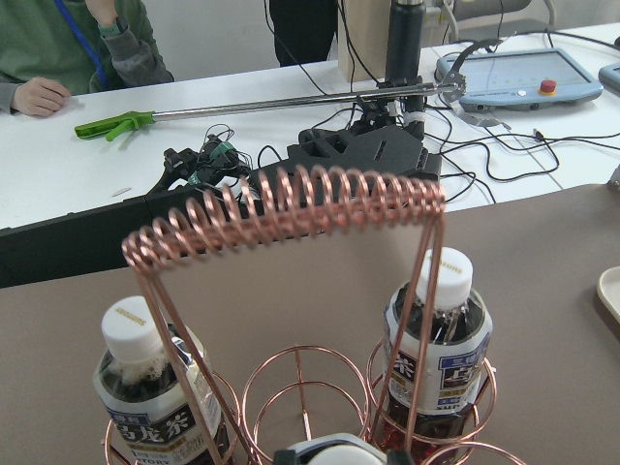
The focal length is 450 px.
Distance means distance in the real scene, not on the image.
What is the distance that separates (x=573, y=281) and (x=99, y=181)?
781mm

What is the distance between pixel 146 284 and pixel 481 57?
43.72 inches

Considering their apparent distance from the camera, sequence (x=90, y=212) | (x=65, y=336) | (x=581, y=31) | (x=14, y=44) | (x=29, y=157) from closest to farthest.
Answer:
(x=65, y=336) → (x=90, y=212) → (x=29, y=157) → (x=14, y=44) → (x=581, y=31)

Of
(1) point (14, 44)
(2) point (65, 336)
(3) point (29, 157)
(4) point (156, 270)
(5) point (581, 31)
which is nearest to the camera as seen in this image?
(4) point (156, 270)

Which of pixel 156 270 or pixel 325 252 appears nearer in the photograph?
pixel 156 270

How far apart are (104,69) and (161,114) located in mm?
389

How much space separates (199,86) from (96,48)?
336 mm

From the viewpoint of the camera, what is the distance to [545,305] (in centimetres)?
47.9

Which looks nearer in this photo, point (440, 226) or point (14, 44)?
point (440, 226)

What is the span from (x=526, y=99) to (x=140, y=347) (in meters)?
0.915

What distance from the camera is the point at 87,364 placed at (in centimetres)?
45.4

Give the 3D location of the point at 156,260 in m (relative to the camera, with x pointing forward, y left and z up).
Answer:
(0.128, 0.044, -0.007)

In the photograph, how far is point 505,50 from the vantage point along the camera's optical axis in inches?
43.34

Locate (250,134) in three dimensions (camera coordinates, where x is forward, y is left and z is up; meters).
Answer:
(0.924, 0.123, 0.207)

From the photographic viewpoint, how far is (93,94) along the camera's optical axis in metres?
1.079

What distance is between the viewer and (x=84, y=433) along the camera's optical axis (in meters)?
0.405

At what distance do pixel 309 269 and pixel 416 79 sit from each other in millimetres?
485

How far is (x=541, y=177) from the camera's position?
0.789 metres

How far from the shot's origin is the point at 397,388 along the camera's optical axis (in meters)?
0.299

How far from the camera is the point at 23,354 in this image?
1.529 ft

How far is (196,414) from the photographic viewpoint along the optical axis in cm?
18.4

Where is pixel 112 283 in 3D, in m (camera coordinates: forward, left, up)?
(0.527, 0.231, -0.057)

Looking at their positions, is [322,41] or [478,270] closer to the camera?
[478,270]
